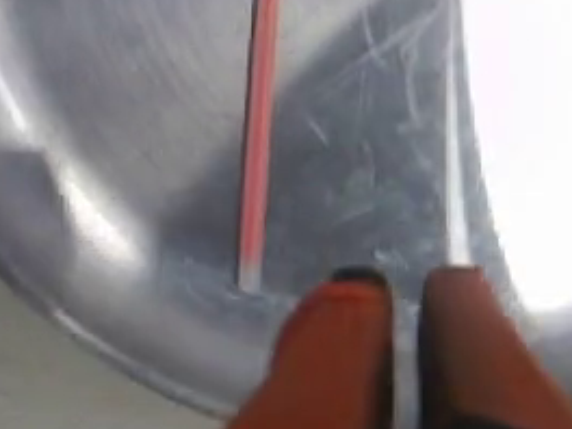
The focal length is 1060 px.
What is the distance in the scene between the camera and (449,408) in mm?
93

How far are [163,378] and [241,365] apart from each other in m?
0.017

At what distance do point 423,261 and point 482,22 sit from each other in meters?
0.055

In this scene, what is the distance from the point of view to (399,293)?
0.244m

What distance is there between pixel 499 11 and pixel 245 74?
0.189ft

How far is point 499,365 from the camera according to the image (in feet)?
0.308

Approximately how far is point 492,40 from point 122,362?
0.342ft

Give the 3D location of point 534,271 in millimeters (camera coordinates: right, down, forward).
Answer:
(57, 13, 246)

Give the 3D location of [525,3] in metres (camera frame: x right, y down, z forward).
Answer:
(0.053, -0.046, 0.230)

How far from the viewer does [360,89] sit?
23.1 cm

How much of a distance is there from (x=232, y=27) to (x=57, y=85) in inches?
1.48

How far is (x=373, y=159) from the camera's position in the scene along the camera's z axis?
23.5 centimetres

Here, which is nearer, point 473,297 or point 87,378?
point 473,297

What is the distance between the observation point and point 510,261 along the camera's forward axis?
9.64 inches

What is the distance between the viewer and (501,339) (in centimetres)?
9.9

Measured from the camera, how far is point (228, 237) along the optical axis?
0.236 m

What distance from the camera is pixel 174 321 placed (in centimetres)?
23.6

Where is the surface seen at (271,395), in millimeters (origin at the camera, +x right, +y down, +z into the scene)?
(-1, 14, 91)

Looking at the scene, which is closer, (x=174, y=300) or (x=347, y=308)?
(x=347, y=308)

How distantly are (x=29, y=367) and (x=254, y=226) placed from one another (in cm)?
5.4

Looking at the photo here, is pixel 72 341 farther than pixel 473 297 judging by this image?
Yes
